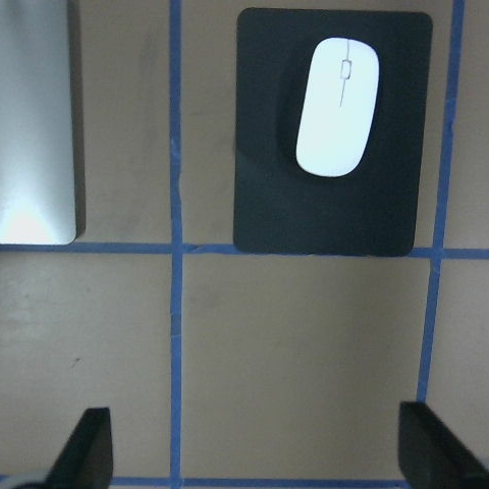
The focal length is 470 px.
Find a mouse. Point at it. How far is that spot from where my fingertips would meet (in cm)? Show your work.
Where the fingertips would meet: pixel (251, 415), depth ≈ 16.0 cm
Mouse: pixel (344, 70), depth ≈ 38.3 cm
Forward = object depth - fingertip depth = 38.3 - 16.0 = 22.3 cm
Right of the fingertips ≈ 9.2 cm
Down from the fingertips ≈ -19.8 cm
Straight-line distance = √(forward² + right² + down²) = √(22.3² + 9.2² + (-19.8)²) = 31.2 cm
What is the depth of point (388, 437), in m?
0.470
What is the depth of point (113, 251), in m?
0.430
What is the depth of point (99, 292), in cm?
43.7
